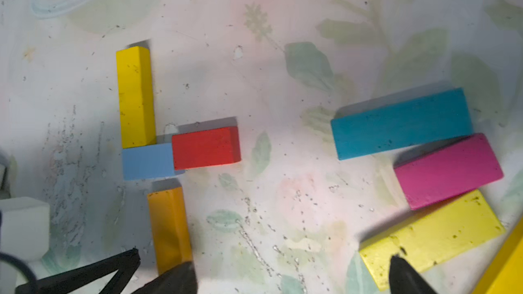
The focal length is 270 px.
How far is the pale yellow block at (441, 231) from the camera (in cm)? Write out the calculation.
True size ≈ 8.8 cm
Edge pixels: (366, 267), (490, 208)
Size in pixels = √((490 - 366)² + (267 - 208)²) = 137 px
Distance = focal length · true size / size in pixels = 270 · 8.8 / 137 = 17.3 cm
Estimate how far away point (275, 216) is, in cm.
23.2
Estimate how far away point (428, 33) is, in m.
0.200
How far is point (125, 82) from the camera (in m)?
0.268
